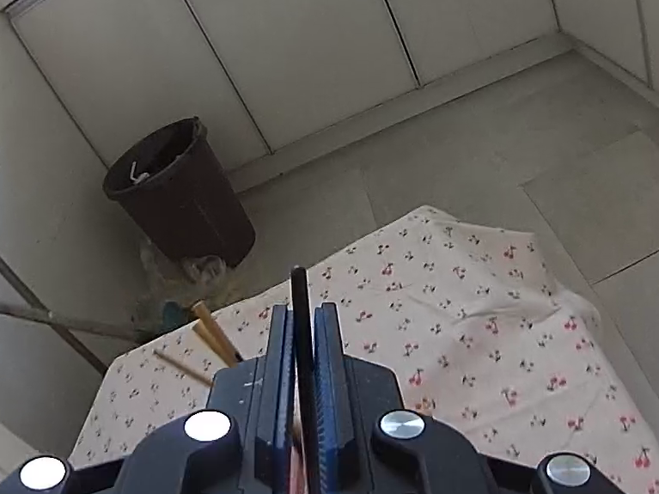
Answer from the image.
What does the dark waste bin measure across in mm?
215 mm
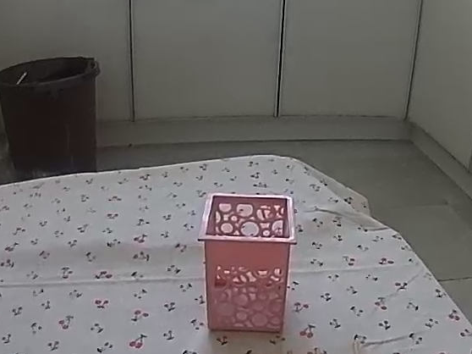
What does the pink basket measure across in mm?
67 mm
